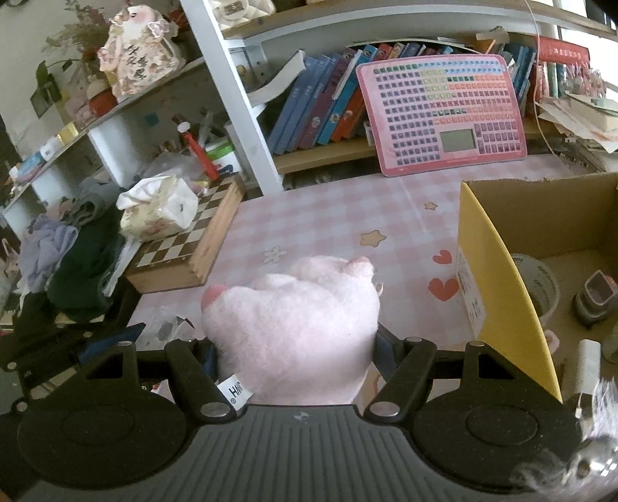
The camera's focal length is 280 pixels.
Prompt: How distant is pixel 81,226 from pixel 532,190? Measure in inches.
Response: Approx. 29.7 inches

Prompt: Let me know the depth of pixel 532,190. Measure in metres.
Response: Approx. 0.207 metres

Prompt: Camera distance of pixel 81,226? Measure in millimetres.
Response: Approx. 493 millimetres

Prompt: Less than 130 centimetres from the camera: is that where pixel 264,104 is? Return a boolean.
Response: True

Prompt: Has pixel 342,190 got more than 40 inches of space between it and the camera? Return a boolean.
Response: False

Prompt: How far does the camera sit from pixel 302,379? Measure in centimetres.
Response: Approx. 10.0 centimetres

